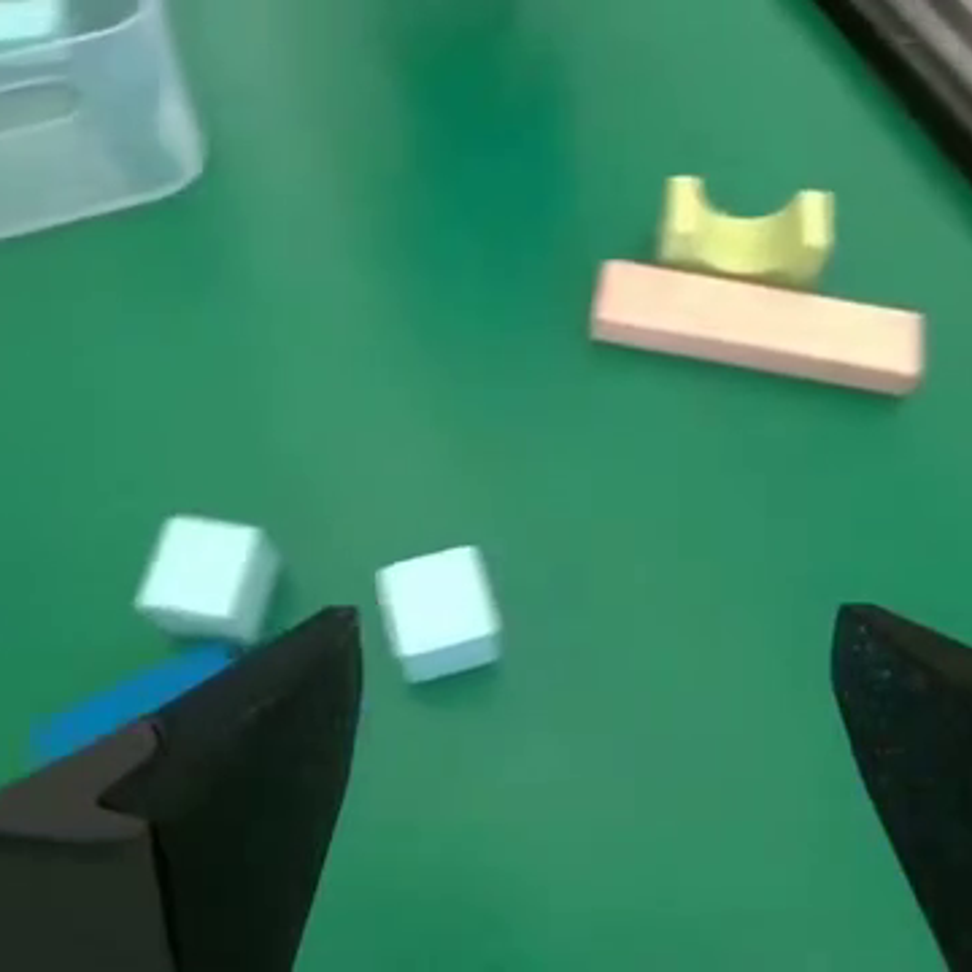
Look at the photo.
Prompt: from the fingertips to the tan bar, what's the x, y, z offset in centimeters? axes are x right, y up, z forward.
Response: [8.4, 8.2, 21.6]

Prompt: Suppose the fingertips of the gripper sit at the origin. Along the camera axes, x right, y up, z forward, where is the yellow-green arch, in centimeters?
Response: [8.4, 12.2, 23.6]

